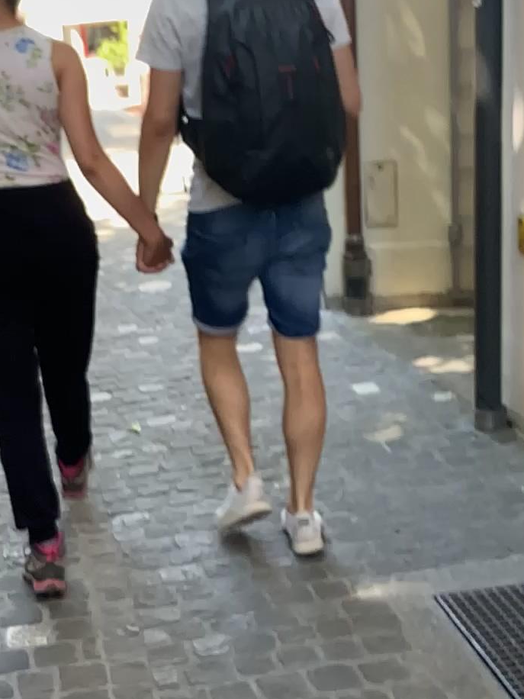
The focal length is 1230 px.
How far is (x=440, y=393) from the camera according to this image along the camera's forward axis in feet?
15.2

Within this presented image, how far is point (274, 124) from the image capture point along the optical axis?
280 cm

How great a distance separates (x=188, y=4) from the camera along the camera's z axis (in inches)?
114

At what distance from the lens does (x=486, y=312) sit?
4093 mm

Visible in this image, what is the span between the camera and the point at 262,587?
10.3ft

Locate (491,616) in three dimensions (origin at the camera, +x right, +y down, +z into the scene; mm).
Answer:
(538, 626, 2886)

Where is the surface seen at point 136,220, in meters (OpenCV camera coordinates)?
(-0.31, -0.31, 3.01)

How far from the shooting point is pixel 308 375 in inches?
128

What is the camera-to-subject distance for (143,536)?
3498 millimetres

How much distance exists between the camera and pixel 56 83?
3.04m

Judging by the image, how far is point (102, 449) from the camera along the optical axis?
168 inches

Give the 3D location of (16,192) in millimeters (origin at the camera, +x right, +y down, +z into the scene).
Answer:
(-602, -384, 3013)
